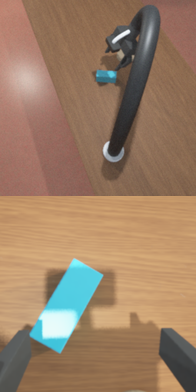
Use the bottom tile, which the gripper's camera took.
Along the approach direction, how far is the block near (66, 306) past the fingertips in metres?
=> 0.067 m more.
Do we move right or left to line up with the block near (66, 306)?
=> The block near (66, 306)? left.
